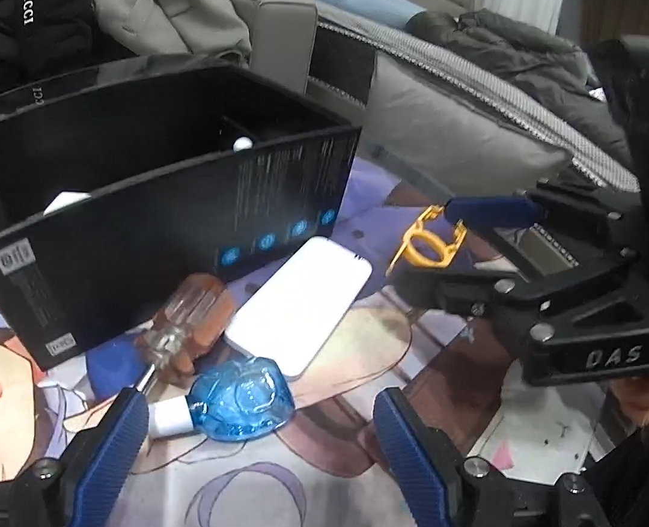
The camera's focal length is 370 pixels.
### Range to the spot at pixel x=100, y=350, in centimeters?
13.6 centimeters

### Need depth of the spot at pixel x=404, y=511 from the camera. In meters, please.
0.120 meters

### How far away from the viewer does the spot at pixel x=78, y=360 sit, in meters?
0.130 meters

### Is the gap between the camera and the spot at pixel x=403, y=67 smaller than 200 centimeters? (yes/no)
yes

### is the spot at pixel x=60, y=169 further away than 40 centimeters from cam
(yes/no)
no

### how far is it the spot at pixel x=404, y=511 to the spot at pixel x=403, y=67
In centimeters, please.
89.6 centimeters

